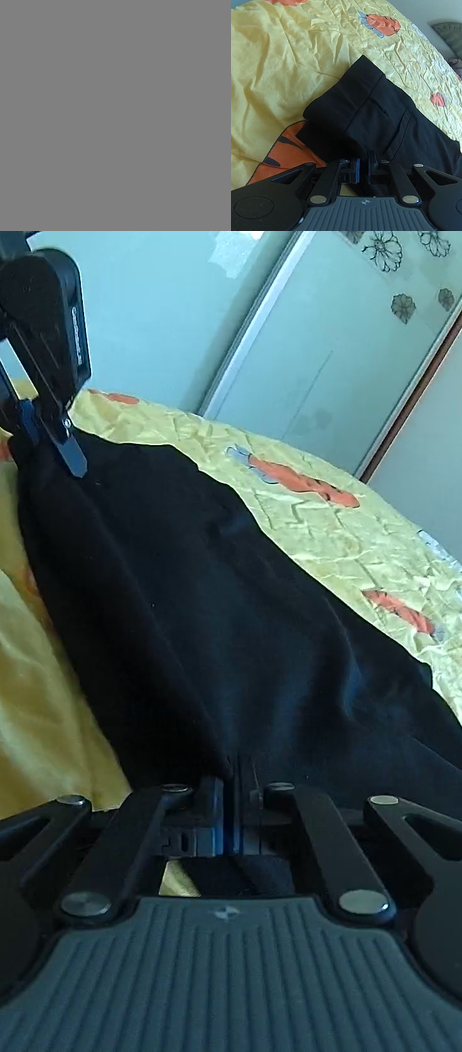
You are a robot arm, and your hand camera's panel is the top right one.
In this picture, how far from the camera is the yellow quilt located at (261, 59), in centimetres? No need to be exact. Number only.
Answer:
16
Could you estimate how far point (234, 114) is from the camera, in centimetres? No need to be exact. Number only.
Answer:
13
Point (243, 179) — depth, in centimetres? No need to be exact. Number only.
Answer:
11
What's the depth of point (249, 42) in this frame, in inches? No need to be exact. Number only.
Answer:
6
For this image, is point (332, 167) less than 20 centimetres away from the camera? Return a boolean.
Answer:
true
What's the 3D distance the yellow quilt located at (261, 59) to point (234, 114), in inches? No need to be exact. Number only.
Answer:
3
